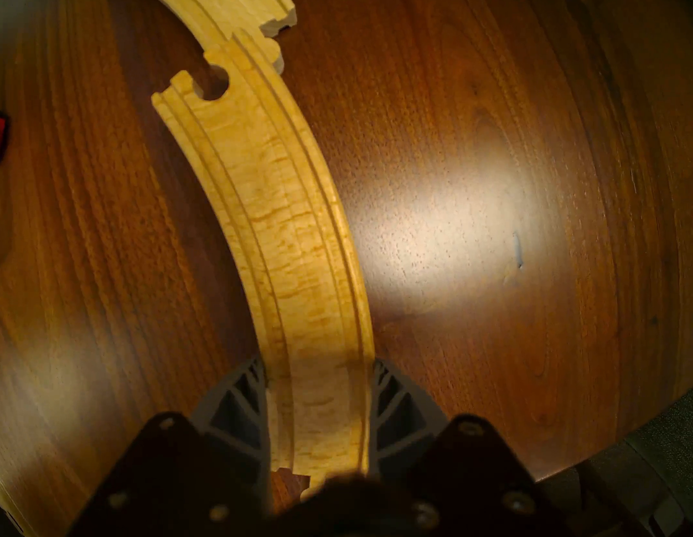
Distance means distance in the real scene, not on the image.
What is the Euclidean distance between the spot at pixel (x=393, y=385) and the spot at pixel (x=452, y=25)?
About 15.0 centimeters.
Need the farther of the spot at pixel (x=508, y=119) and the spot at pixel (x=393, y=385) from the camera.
The spot at pixel (x=508, y=119).
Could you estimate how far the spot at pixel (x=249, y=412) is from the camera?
About 8.4 centimeters.
